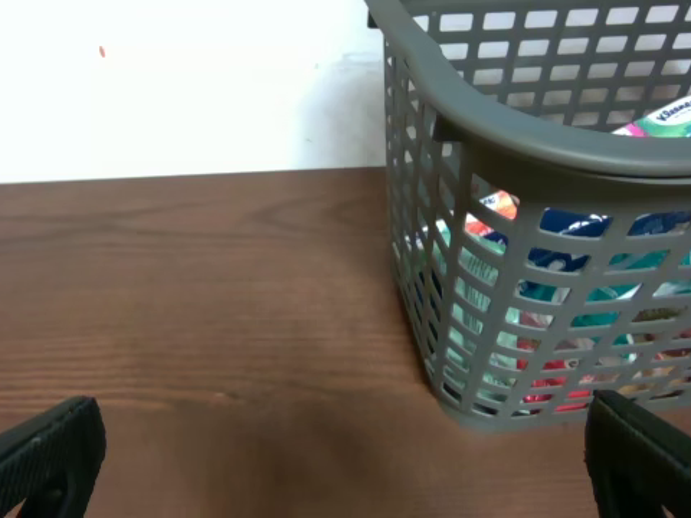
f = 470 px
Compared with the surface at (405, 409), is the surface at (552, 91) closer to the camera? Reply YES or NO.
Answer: NO
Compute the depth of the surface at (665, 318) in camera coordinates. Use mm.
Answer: Judging by eye, the surface at (665, 318) is 262 mm from the camera.
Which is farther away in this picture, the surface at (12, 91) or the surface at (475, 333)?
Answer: Out of the surface at (12, 91) and the surface at (475, 333), the one further from the camera is the surface at (12, 91).
